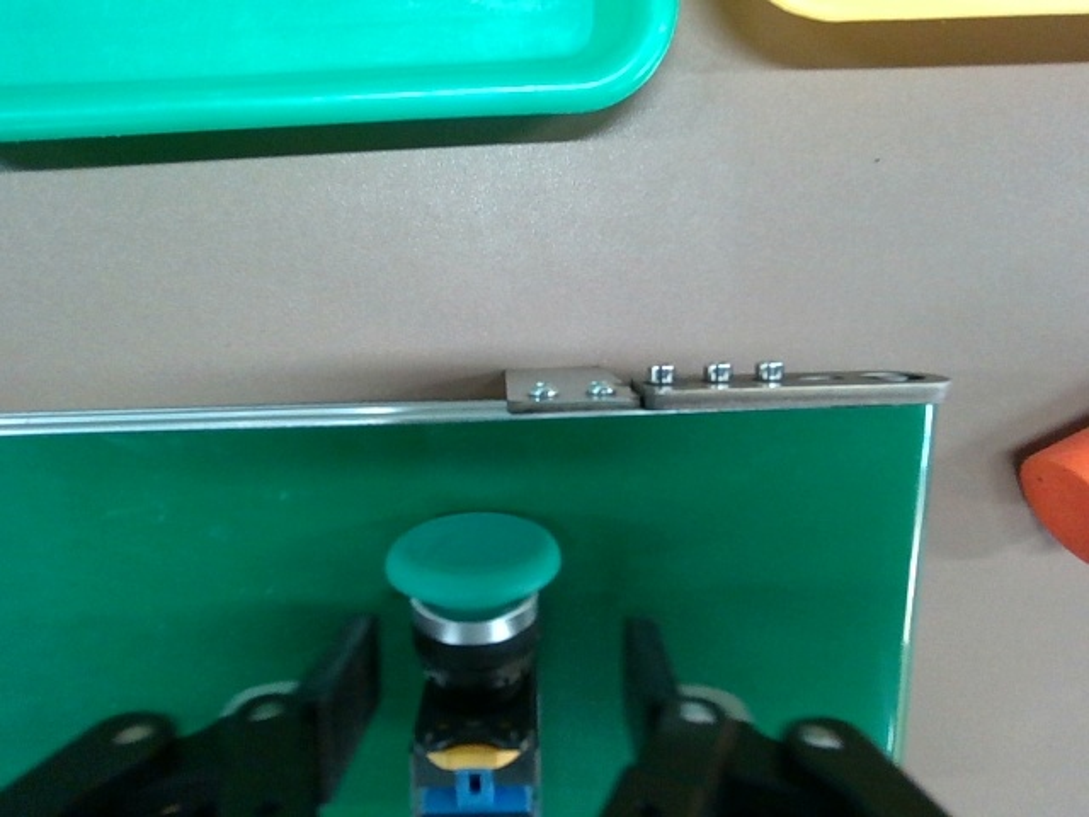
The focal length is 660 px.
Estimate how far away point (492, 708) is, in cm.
13.8
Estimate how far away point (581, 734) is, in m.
0.177
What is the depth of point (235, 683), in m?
0.169
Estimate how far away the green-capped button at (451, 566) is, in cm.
14.3
